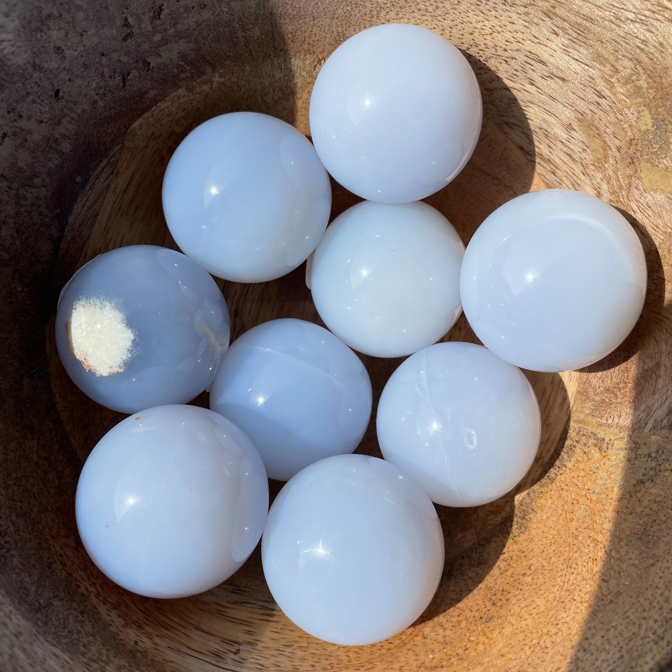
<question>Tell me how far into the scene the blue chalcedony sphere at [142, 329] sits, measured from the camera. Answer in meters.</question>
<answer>Roughly 0.142 meters from the viewpoint.</answer>
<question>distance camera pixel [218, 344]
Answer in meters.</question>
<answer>Maybe 0.151 meters.</answer>
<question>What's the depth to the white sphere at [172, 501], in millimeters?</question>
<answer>Its depth is about 132 millimeters.</answer>
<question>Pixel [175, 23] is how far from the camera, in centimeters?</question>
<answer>Roughly 14.8 centimeters.</answer>
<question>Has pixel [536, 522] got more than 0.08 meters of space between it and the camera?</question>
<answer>yes</answer>
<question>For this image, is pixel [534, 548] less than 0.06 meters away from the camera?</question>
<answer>no</answer>
